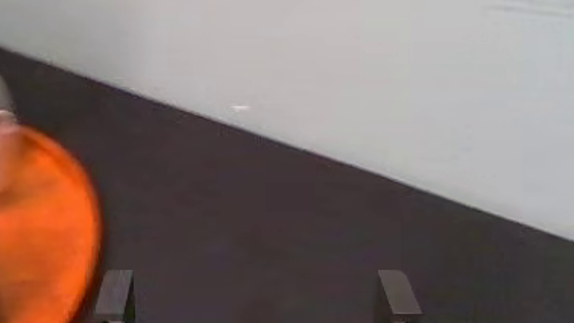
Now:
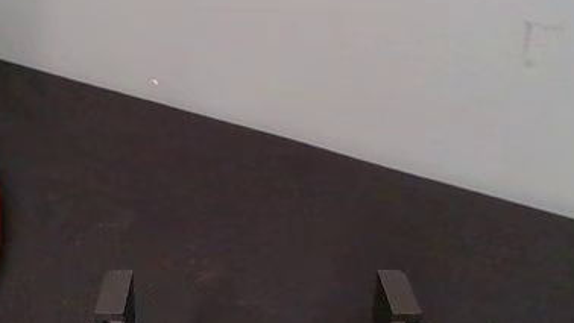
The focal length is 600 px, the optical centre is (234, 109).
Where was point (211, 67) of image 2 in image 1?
[296, 98]
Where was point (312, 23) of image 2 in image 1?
[396, 62]
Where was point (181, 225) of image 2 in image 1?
[263, 252]
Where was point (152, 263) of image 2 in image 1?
[236, 288]
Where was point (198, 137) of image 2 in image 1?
[281, 165]
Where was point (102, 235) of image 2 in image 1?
[190, 258]
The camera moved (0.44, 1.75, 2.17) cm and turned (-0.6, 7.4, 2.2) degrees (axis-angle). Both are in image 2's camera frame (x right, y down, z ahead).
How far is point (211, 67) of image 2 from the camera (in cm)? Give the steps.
Match in image 1: (296, 98)
Lens distortion: small
Without the rotation = (296, 98) rotated by (0.6, -7.4, -2.2) degrees = (218, 91)
Disparity in y = 91 - 67 = 24 px
Pixels from centre = 91 - 109 = -18 px
Depth = (focal length * move down - pixels from centre * move ahead) / disparity = (600 * 1.75 - (-18) * 2.17) / 24 = (1050 - (-39.06)) / 24 = 1089.06 / 24 = 45.4 cm
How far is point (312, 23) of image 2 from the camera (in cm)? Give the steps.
Match in image 1: (396, 62)
Lens distortion: small
Without the rotation = (396, 62) rotated by (0.6, -7.4, -2.2) degrees = (313, 52)
Disparity in y = 52 - 23 = 29 px
Pixels from centre = 52 - 109 = -57 px
Depth = (focal length * move down - pixels from centre * move ahead) / disparity = (600 * 1.75 - (-57) * 2.17) / 29 = (1050 - (-123.69)) / 29 = 1173.69 / 29 = 40.5 cm
